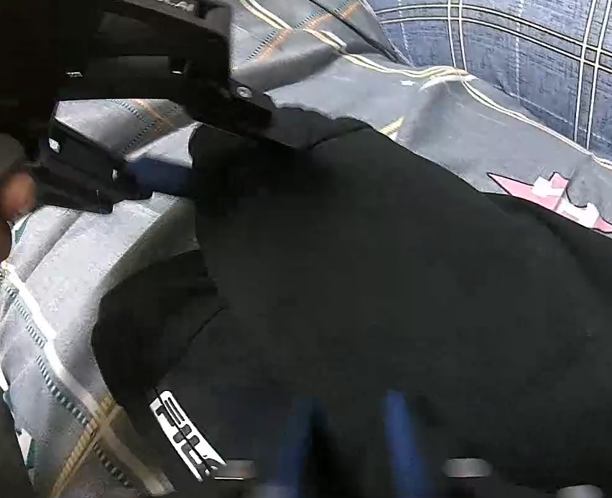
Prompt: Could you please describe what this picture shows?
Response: The picture shows a black fabric garment lying on a patterned grey cloth, with a dark mechanical gripper at the upper left reaching towards the garment.

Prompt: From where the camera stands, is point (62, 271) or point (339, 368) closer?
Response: point (339, 368)

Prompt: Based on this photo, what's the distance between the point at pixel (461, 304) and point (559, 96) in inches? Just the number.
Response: 12.0

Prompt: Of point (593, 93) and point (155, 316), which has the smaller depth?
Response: point (155, 316)

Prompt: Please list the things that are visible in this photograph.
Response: The items in view are a black garment with a white printed label, a patterned grey cloth, a blue checked fabric, and parts of a dark gripper with blue tips.

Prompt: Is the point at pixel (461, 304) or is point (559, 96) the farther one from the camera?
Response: point (559, 96)

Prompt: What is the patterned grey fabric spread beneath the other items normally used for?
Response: A fabric of this kind is normally used to cover a surface such as a bed.

